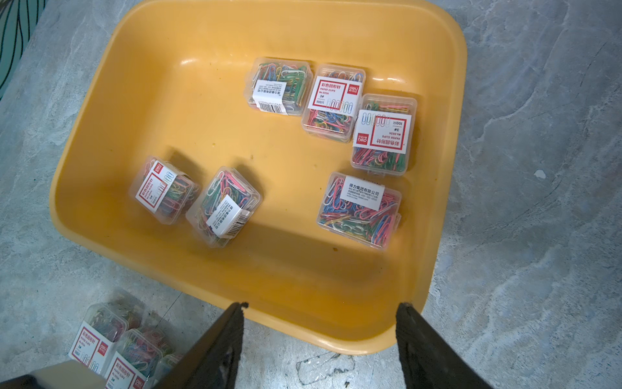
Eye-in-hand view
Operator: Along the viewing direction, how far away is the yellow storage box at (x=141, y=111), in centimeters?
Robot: It's about 28.3 centimeters away.
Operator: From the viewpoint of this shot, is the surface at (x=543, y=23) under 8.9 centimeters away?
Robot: no
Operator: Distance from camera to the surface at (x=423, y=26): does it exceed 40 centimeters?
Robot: no
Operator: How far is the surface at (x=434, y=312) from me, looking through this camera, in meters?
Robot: About 0.194 meters.
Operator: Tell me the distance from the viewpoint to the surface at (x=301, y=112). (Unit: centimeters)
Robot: Roughly 24.0 centimeters from the viewpoint.
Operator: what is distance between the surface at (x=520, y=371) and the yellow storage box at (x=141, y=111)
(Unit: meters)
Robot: They're about 0.467 meters apart.
